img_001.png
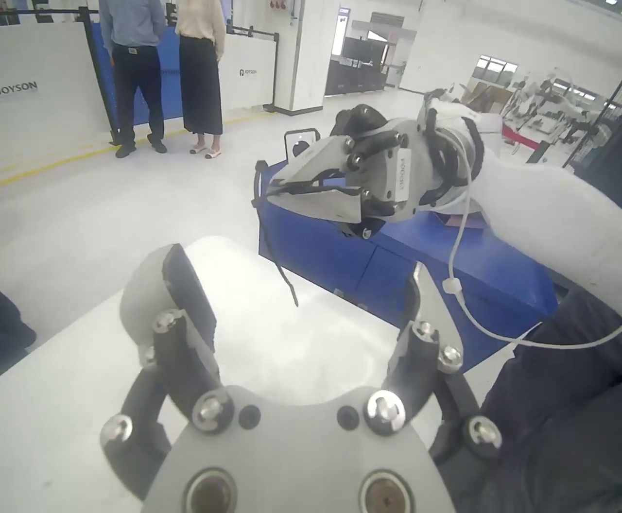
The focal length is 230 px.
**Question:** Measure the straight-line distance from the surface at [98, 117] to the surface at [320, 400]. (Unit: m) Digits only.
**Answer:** 3.278

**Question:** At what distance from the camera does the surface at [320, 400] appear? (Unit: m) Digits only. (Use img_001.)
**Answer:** 0.354

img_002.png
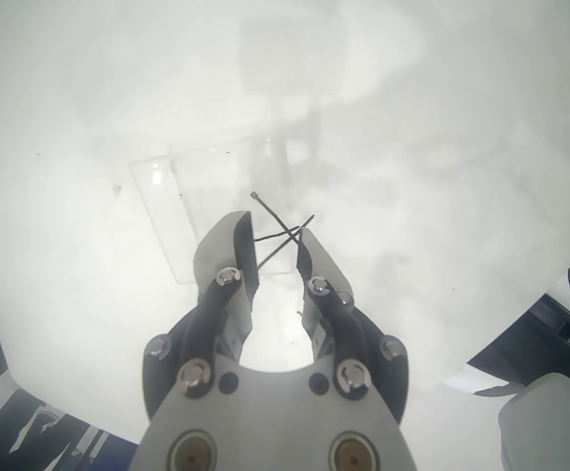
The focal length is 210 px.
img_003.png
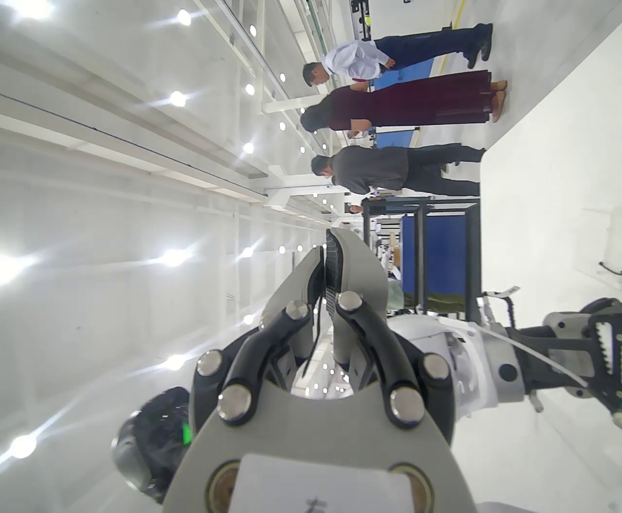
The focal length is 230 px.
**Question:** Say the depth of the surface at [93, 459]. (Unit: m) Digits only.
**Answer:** 2.127

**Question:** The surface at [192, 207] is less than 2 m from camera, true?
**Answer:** No

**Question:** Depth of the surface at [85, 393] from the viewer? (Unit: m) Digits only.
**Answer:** 2.138

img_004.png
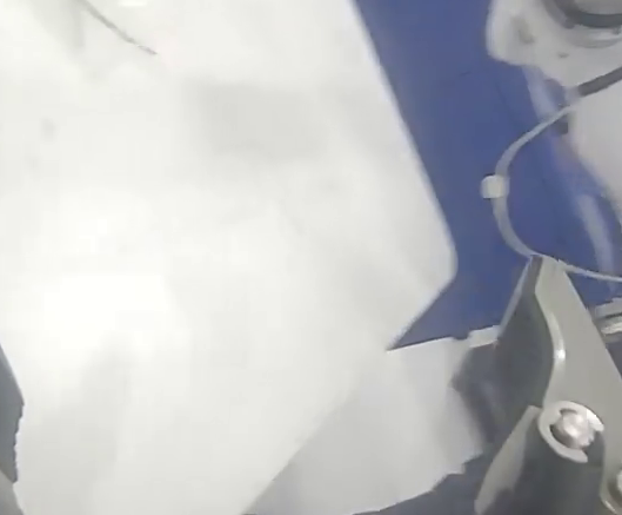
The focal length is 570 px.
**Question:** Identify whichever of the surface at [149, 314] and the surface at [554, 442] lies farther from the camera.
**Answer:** surface at [149, 314]

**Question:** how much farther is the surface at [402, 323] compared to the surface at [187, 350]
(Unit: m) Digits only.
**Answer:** 0.227

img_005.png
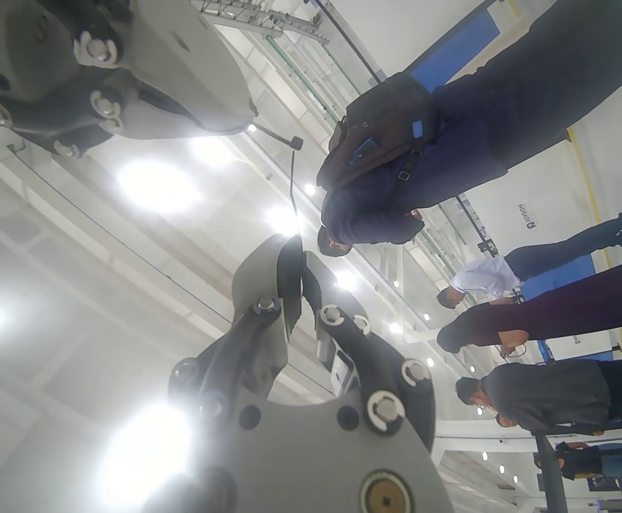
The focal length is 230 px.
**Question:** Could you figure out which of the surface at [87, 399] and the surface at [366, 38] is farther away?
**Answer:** surface at [87, 399]

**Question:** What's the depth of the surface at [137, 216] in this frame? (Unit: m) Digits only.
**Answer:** 3.765

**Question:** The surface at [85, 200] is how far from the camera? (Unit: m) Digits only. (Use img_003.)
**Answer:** 2.187

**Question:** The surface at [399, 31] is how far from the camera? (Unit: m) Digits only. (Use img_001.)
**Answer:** 4.993

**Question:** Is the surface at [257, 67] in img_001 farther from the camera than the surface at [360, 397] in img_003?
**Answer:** Yes

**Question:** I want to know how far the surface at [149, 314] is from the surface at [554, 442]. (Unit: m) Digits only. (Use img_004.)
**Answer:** 0.216

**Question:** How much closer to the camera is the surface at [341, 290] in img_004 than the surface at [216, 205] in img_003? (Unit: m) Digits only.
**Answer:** 3.113

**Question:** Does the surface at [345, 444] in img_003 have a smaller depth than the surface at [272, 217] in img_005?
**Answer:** Yes

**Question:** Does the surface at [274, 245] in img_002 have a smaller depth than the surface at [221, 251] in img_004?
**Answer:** Yes

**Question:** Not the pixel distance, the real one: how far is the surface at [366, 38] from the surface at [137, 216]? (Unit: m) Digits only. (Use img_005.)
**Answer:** 4.026

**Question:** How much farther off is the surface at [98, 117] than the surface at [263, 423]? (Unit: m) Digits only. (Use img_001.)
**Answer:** 2.171

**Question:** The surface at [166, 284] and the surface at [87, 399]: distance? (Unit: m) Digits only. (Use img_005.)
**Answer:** 1.833

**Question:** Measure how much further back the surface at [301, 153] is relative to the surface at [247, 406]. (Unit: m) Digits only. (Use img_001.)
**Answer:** 0.073

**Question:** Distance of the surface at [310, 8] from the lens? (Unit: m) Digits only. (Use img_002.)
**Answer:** 0.124

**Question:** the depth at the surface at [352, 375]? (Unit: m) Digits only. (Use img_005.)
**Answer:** 0.076

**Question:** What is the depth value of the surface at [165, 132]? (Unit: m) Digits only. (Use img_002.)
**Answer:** 0.160

